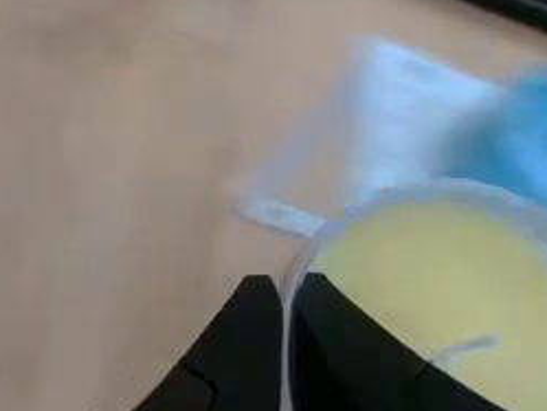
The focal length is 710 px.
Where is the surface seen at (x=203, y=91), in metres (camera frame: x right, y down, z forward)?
(-0.042, -0.067, 0.413)

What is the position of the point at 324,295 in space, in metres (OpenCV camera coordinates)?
(0.006, 0.012, 0.098)

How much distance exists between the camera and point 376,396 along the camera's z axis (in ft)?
0.227

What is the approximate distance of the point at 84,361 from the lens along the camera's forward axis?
318mm

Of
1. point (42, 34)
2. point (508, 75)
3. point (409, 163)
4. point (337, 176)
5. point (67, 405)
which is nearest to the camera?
point (409, 163)

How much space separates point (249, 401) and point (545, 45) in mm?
581

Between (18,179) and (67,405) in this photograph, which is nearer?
(67,405)

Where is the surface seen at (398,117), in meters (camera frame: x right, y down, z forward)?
(0.046, -0.033, 0.272)

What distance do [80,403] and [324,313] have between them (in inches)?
9.79

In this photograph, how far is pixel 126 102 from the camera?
38.7 centimetres

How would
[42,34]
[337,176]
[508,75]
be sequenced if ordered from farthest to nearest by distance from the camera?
[508,75] > [337,176] > [42,34]

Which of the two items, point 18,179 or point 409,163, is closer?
point 409,163

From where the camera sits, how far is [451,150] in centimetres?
27.2

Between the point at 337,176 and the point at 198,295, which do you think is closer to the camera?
the point at 198,295

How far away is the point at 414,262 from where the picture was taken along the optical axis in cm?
13.1

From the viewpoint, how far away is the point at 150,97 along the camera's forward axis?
395 mm

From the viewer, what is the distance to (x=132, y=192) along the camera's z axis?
365mm

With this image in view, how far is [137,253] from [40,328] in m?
0.061

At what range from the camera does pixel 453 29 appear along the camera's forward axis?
0.542 meters

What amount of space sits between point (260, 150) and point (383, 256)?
0.286m

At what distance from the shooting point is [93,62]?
1.274ft

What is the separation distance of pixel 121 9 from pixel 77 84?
0.209 ft

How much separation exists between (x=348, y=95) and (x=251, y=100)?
71 mm
